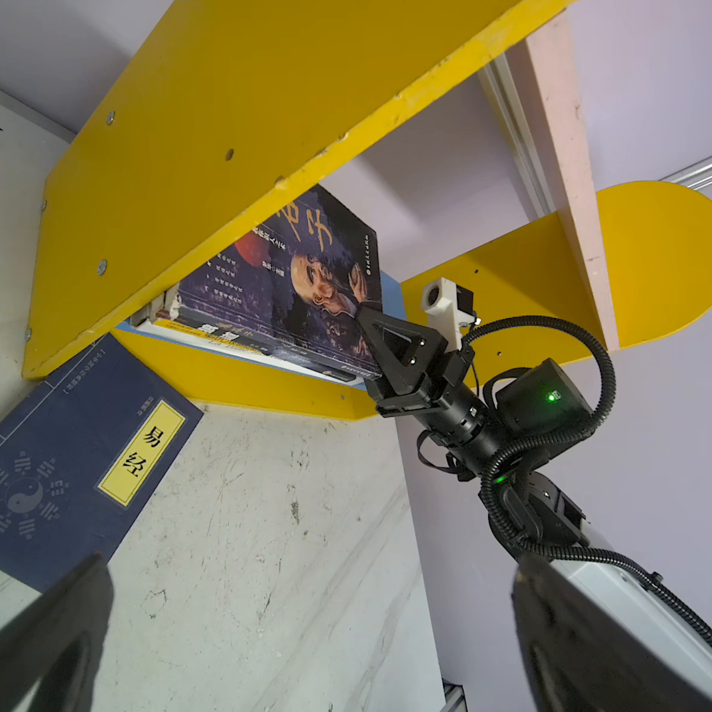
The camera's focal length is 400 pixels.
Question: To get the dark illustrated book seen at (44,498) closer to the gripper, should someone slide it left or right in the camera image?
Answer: right

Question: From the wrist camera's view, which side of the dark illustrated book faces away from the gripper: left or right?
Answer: left

